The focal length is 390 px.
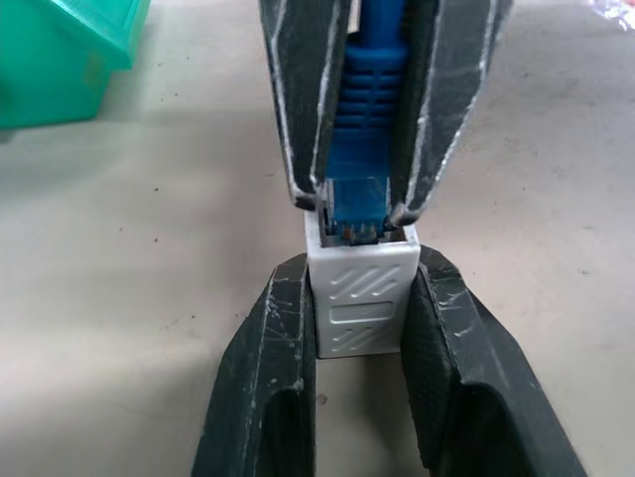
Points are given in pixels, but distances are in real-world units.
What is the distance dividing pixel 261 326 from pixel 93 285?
0.210 ft

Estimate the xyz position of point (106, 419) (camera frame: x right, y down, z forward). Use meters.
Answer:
(-0.046, 0.040, 0.085)

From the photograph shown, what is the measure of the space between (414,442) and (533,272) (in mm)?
55

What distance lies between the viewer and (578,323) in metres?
0.095

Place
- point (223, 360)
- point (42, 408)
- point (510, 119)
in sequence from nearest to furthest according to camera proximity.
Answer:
point (223, 360), point (42, 408), point (510, 119)

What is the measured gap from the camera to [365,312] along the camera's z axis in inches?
3.16

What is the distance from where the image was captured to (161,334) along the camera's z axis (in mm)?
96

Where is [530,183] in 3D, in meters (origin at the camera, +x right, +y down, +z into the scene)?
(0.068, -0.018, 0.124)

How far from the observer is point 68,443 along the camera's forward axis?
82 millimetres

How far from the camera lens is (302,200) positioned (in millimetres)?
66

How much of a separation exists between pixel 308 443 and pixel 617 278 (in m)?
0.092

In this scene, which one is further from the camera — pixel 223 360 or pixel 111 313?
pixel 111 313

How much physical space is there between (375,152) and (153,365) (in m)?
0.070

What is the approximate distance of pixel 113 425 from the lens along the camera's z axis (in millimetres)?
84

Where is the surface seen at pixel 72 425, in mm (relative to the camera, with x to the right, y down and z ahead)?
(-54, 41, 84)

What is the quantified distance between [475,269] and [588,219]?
41 mm

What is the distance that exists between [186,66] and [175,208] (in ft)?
0.293

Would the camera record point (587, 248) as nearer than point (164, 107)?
Yes

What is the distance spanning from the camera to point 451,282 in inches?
2.89

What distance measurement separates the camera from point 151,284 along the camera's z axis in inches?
4.12

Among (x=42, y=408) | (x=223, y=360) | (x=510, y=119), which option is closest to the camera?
(x=223, y=360)

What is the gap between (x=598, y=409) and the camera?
0.083 meters

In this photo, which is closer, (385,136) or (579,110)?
(385,136)
